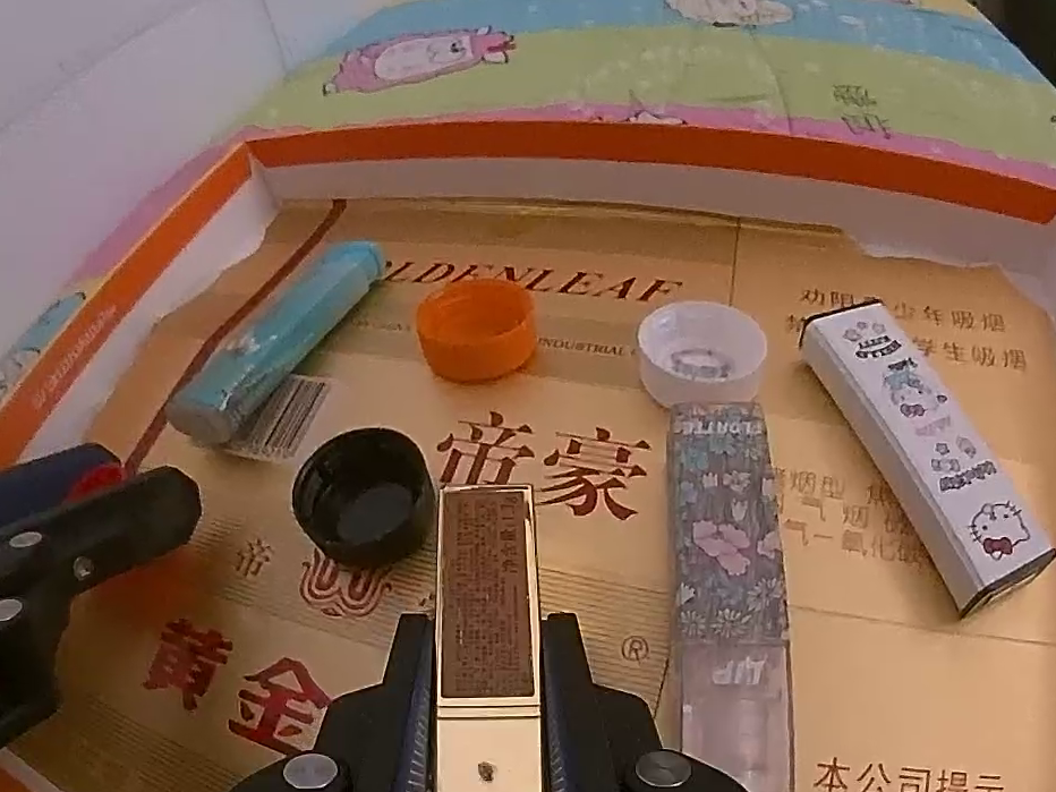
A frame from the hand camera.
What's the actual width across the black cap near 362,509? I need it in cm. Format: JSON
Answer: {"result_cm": 3.0}
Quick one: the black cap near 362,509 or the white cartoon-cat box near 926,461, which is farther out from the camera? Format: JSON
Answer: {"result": "black cap"}
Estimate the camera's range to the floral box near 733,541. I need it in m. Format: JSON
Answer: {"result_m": 0.116}
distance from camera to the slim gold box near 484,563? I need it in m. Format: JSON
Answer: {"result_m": 0.123}
